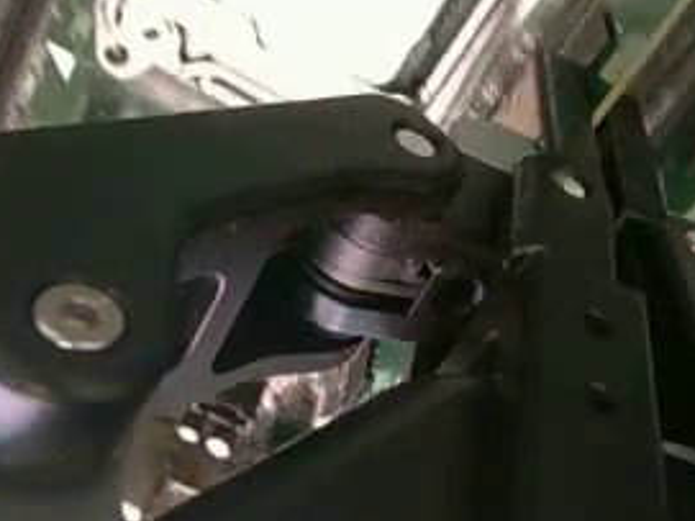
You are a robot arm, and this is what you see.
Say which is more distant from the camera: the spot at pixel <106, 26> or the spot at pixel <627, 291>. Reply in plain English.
The spot at pixel <106, 26> sits farther back.
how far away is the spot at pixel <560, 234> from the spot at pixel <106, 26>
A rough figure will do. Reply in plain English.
I get 13 cm.
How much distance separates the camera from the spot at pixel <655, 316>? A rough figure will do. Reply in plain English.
It's about 12 cm away.
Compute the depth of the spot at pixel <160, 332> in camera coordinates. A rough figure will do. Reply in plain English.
I'd estimate 8 cm.
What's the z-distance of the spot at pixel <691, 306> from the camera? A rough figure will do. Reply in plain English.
That's 11 cm.
